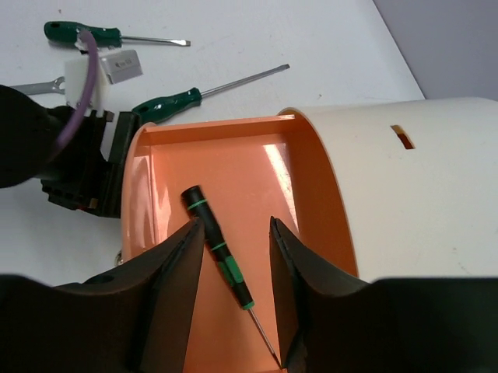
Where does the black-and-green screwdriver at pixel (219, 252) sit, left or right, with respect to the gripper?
left
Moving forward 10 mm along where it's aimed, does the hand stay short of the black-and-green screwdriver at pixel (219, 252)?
yes
